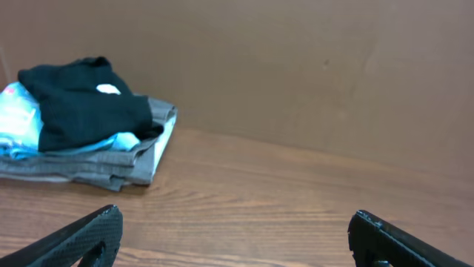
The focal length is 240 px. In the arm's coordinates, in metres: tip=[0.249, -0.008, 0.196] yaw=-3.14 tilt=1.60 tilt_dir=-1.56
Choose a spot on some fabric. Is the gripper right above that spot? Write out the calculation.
Fabric: pixel (87, 112)
Where the gripper would land: below the image
Gap right in the image ≈ -0.193 m
Gap up in the image ≈ 0.245 m
Image right, in the arm's axes = (cos(yaw), sin(yaw)) = (cos(-3.14), sin(-3.14)) = (-1.000, -0.002)
Image up, in the arm's axes = (-sin(yaw), cos(yaw)) = (0.002, -1.000)
Move = gap right × image right + gap up × image up = -0.193 × (-1.000, -0.002) + 0.245 × (0.002, -1.000) = (0.193, -0.245) m
New position = tip + move = (0.249, -0.008) + (0.193, -0.245) = (0.442, -0.253) m
Length of the move = √(0.193² + (-0.245)²) = 0.312 m
Lined up (within 0.02 m)? 0.312 ≥ 0.02, so no
